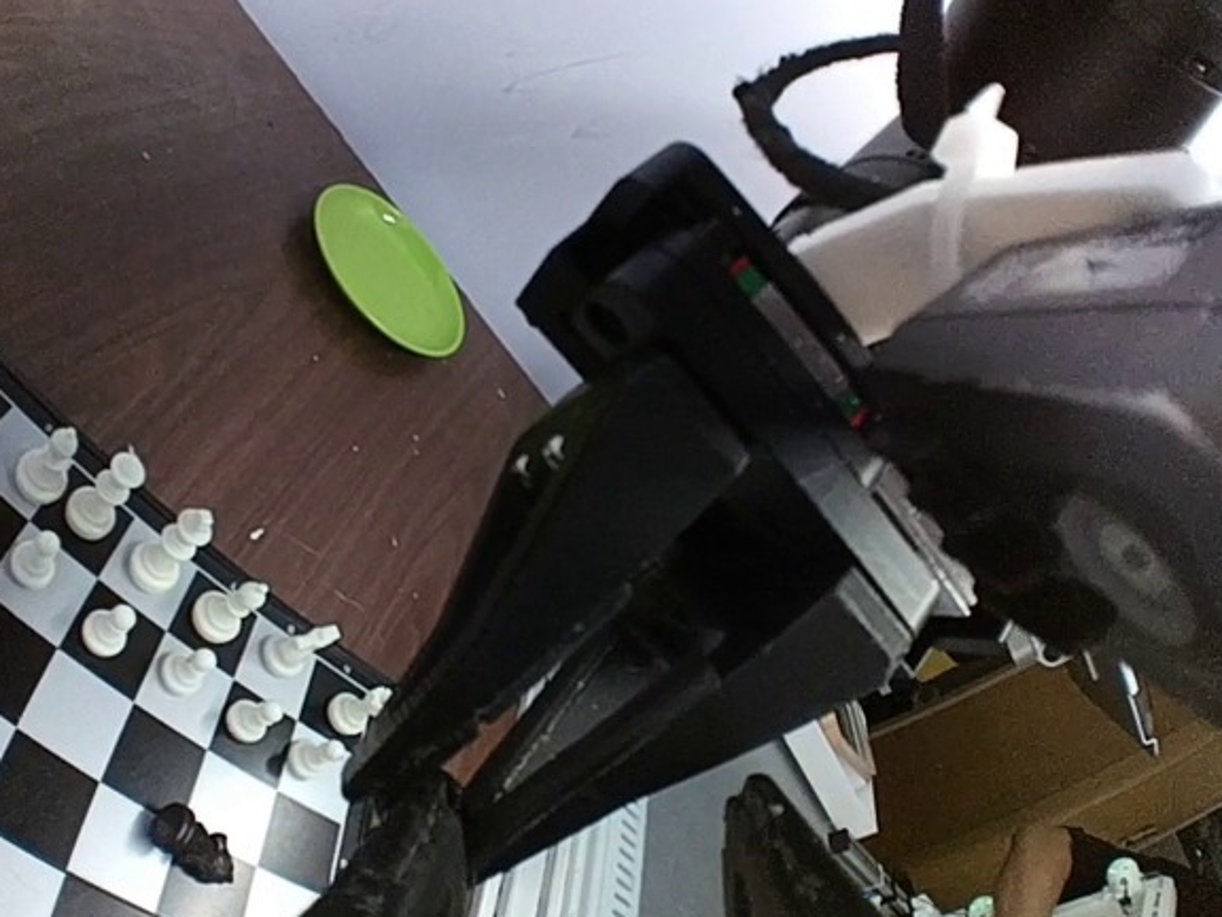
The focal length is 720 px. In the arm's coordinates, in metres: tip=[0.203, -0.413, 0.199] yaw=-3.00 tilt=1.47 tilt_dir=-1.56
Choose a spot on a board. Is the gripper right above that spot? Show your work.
Board: pixel (39, 748)
Where the gripper would land: (580, 815)
Error right in the image ~ -0.047 m
Error up in the image ~ 0.030 m
Image right, in the arm's axes = (cos(yaw), sin(yaw)) = (cos(-3.00), sin(-3.00)) = (-0.990, -0.141)
Image up, in the arm's axes = (-sin(yaw), cos(yaw)) = (0.141, -0.990)
Move = error right * image right + error up * image up = -0.047 * (-0.990, -0.141) + 0.030 * (0.141, -0.990) = (0.051, -0.023) m
Goal = tip + move = (0.203, -0.413) + (0.051, -0.023) = (0.254, -0.436) m
Distance to move = sqrt(0.051**2 + (-0.023)**2) = 0.056 m
Lined up (within 0.02 m)? 0.056 >= 0.02, so no
